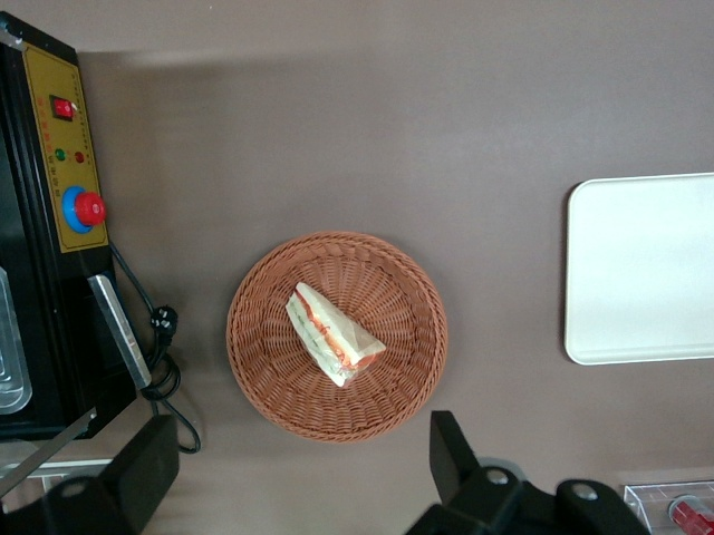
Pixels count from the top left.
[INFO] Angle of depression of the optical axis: 81 deg
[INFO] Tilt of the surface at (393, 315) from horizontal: 2 deg
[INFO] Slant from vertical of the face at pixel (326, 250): 38 deg
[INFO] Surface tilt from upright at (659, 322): 90 deg
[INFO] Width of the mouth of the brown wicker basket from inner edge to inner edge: 27.7 cm
